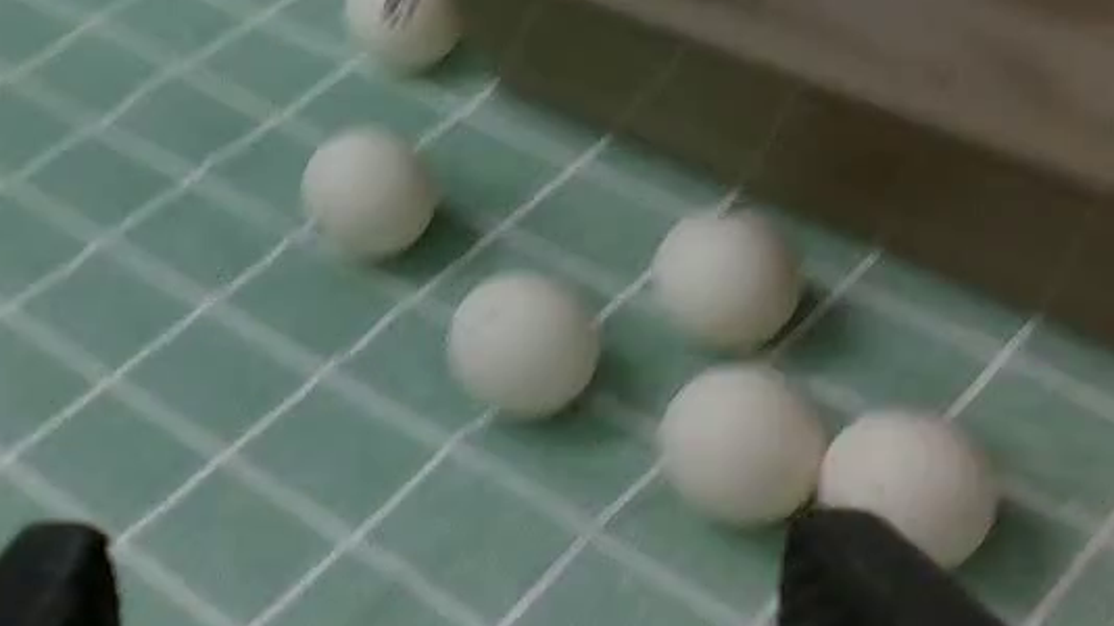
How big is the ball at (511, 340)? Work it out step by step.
Actual span ≈ 3.9 cm
Edge pixels: (455, 312), (589, 379)
Apparent span = √((589 − 455)² + (379 − 312)²) = 150 px
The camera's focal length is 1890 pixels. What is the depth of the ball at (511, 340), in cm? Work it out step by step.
Depth = focal length × actual span ÷ apparent span = 1890 × 3.9 ÷ 150 = 49.1 cm
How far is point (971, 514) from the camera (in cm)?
43.8
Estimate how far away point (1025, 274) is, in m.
0.500
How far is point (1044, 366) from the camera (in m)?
0.509
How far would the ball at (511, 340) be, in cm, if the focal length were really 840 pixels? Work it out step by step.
Depth = focal length × actual span ÷ apparent span = 840 × 3.9 ÷ 150 = 21.8 cm
